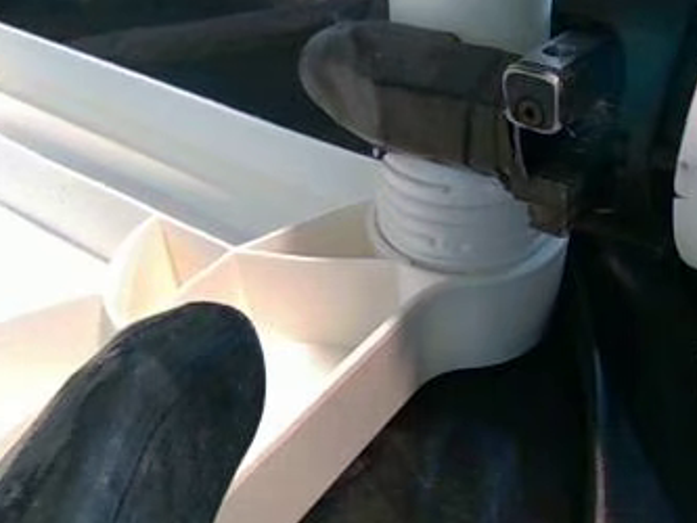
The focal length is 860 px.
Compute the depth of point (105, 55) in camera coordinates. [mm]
374 millimetres from the camera.
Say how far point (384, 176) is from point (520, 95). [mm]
It's about 63 millimetres.
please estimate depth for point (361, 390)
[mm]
The depth is 186 millimetres.
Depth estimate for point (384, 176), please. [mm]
Roughly 202 millimetres from the viewpoint.
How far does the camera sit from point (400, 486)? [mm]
Close to 187 millimetres.
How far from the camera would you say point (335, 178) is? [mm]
The depth is 238 millimetres.
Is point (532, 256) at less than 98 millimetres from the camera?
no
